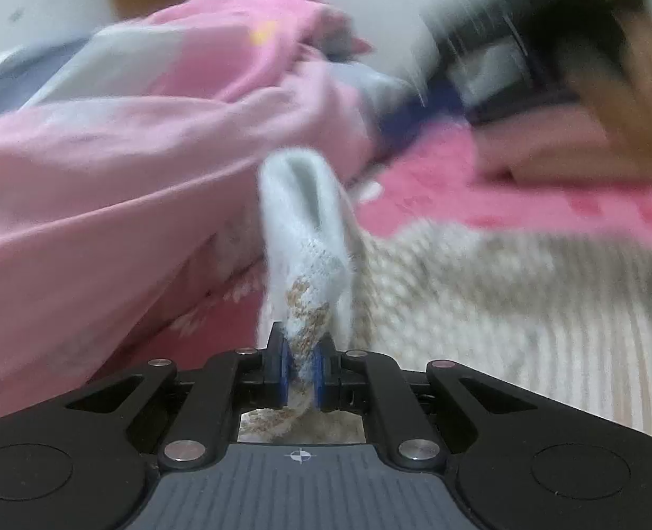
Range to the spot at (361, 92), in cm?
54.0 cm
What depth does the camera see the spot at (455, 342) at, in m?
0.196 m
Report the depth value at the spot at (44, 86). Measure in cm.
17.2 cm
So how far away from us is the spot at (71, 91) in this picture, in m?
0.187 m
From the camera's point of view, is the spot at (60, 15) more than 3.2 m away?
no
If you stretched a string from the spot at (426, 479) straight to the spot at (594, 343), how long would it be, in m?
0.172 m
